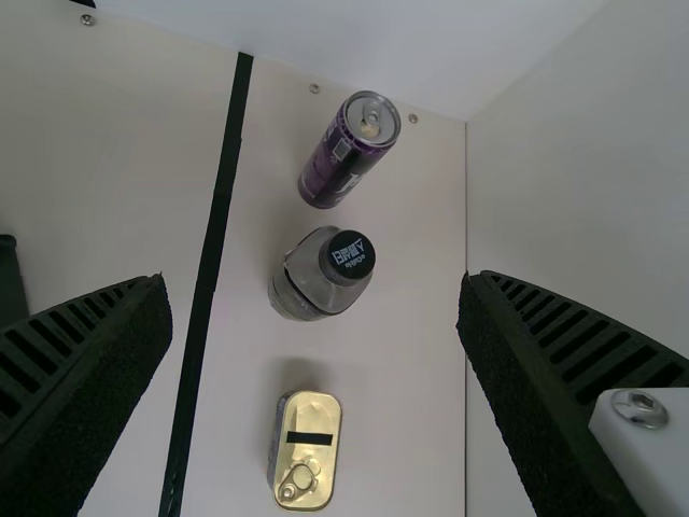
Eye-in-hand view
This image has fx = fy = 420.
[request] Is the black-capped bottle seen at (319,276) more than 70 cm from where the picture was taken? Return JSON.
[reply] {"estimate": false}
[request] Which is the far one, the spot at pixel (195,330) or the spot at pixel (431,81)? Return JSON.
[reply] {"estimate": "spot at pixel (431,81)"}
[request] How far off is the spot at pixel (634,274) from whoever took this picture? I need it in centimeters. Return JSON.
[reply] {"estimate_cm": 33.9}
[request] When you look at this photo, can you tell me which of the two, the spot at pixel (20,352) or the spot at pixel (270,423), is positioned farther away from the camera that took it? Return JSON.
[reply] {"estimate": "spot at pixel (270,423)"}
